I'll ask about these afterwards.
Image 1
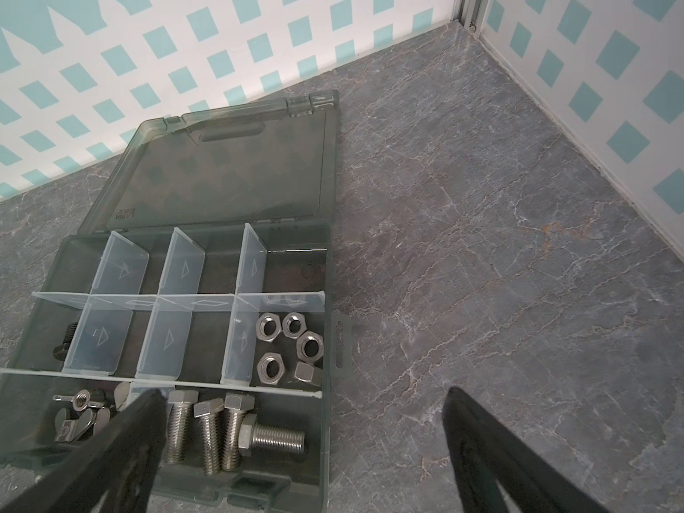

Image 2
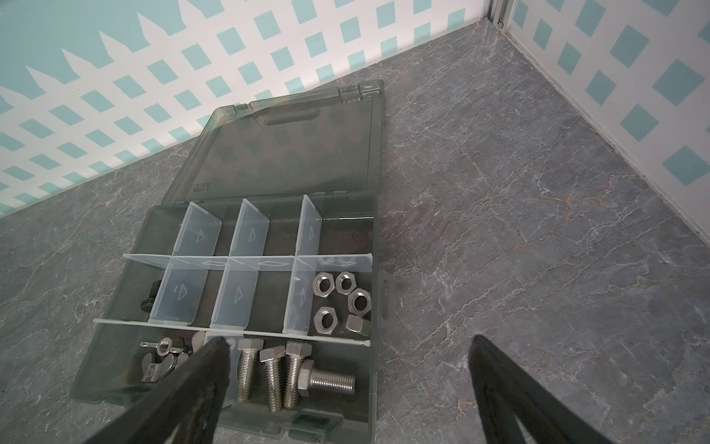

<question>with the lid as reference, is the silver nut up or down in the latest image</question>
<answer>Down.</answer>
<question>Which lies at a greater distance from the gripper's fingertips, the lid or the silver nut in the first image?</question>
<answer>The lid.</answer>
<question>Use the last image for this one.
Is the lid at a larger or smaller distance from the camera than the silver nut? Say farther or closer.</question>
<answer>Farther.</answer>
